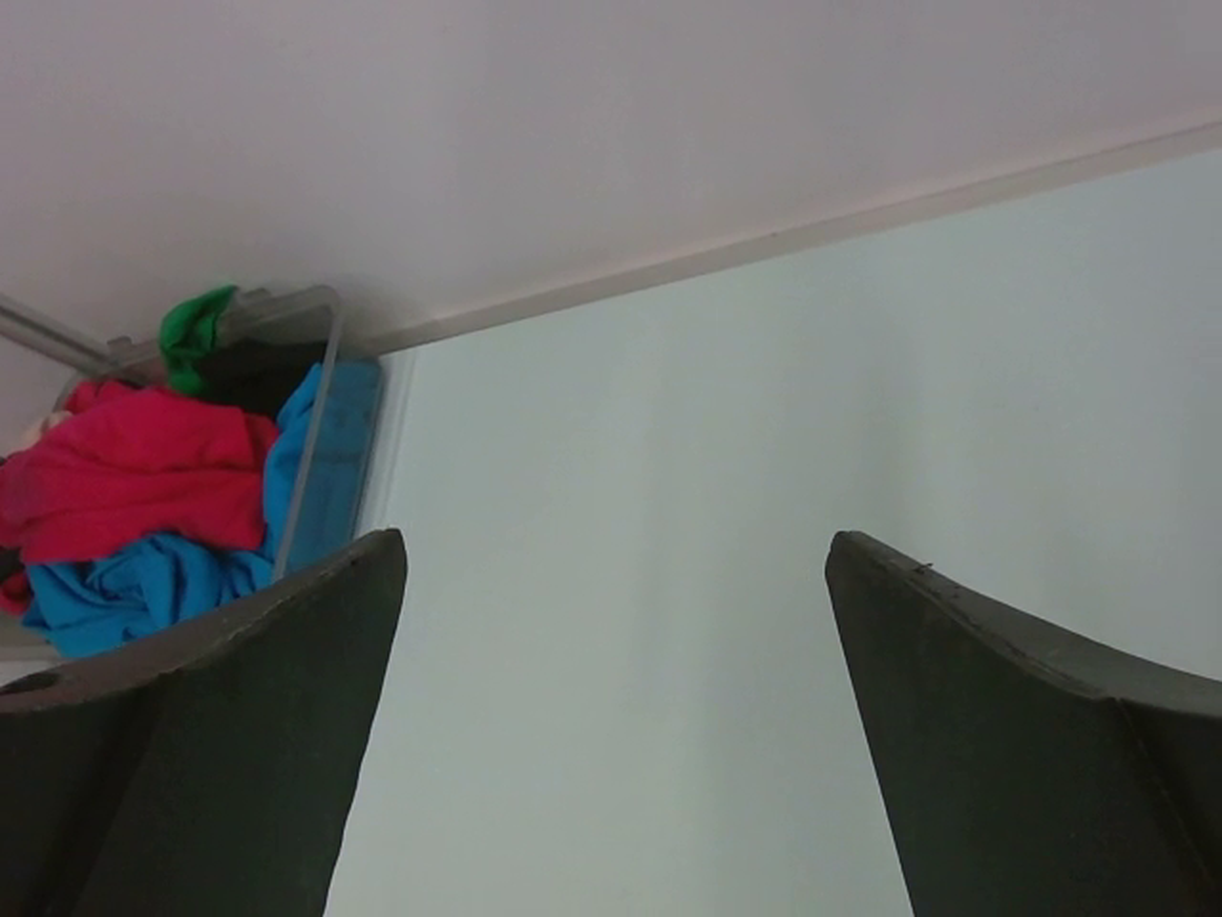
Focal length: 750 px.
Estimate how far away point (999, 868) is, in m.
0.084
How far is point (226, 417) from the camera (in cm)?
55.6
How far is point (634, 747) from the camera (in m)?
0.432
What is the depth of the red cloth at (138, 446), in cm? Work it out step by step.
Actual size ≈ 10.6 cm
Edge pixels: (138, 392), (138, 537)
Size in the image = 537 - 392 = 145 px
Depth = focal length × actual size / size in the image = 750 × 10.6 / 145 = 54.8 cm
